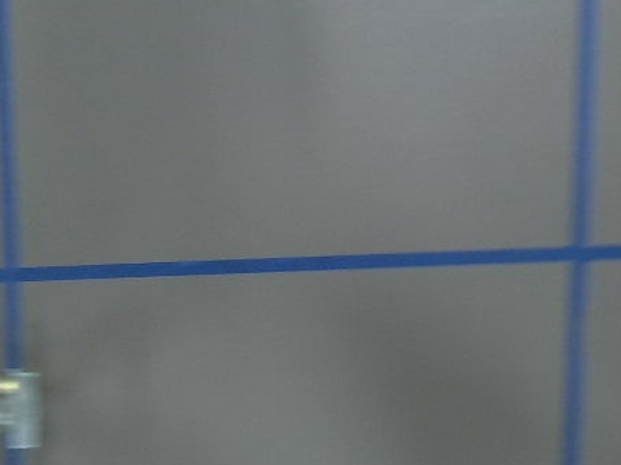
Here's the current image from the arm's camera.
distance camera the spot at (135, 69) Answer: 44.3 cm
What depth would a depth sensor at the camera report for the spot at (184, 7)? Answer: 44.0 cm
is the camera less than 93 cm away from the spot at (603, 377) Answer: Yes
Find the distance between the spot at (211, 171) and the spot at (603, 377). Answer: 29.9 cm
Judging from the image, how far is the spot at (104, 53) from the spot at (261, 319)? Answer: 20.8 cm
So how far away from us is the spot at (211, 171) in this picture? Answer: 44.0 cm
Now find how far the spot at (184, 7) is from the spot at (171, 304). Answer: 20.0 cm
